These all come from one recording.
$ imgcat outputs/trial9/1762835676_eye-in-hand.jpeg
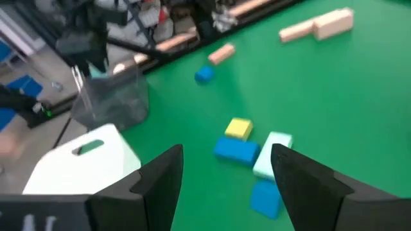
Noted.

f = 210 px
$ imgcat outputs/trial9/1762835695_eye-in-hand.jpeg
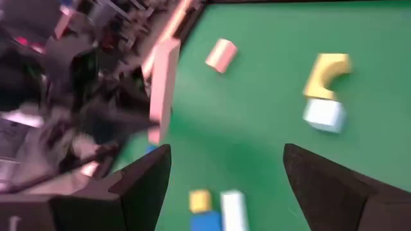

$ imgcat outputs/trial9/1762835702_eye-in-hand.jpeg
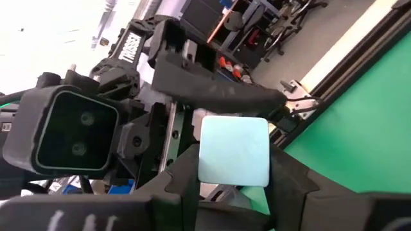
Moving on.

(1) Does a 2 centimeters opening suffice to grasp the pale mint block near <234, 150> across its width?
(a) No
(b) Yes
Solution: (a)
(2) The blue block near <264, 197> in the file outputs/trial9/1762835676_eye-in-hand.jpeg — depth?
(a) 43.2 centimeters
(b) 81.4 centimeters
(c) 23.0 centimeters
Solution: (c)
